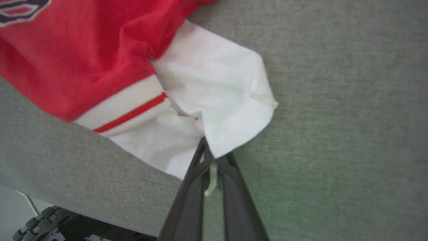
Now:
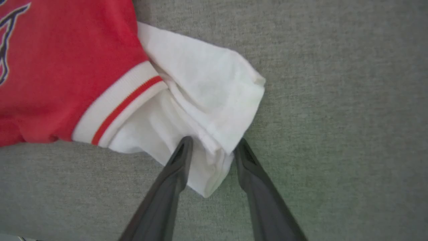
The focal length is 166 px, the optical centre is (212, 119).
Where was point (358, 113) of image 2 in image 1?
out of view
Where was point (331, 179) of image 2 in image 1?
out of view
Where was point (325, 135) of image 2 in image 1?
out of view
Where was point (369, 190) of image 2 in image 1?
out of view
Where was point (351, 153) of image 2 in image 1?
out of view
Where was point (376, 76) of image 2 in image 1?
out of view
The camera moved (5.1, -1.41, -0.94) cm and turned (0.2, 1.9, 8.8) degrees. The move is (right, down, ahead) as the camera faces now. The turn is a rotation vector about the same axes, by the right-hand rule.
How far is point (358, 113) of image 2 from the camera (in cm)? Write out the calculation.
Match in image 1: out of view, so can't triangulate
Depth by eye: about 9.0 cm
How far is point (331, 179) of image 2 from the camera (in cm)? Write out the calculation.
Match in image 1: out of view, so can't triangulate
Depth by eye: about 9.4 cm
